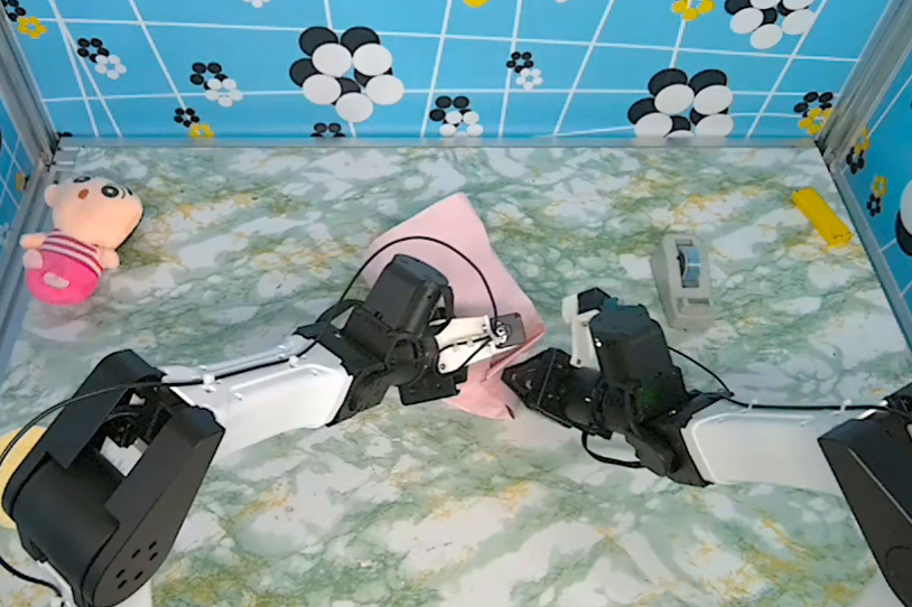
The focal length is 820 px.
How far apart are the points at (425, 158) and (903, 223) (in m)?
0.656
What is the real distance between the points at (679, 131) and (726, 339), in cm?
37.4
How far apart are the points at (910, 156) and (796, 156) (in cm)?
15.9
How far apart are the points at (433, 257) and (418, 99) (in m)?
0.499
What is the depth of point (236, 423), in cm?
54.3
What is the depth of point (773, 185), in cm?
117.6
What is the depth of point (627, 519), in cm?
88.2
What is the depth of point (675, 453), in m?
0.705
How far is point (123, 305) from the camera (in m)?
1.055
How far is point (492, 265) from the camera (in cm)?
100.3
